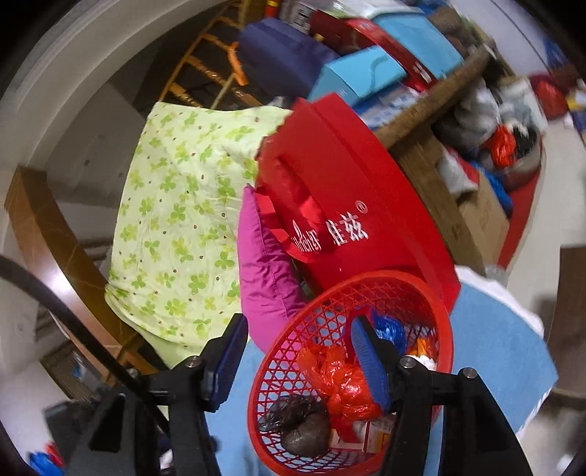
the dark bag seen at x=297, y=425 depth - 18 centimeters
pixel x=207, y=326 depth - 101 centimeters
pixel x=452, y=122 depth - 70 centimeters
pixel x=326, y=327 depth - 31 centimeters
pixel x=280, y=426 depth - 18 centimeters
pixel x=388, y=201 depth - 22 centimeters
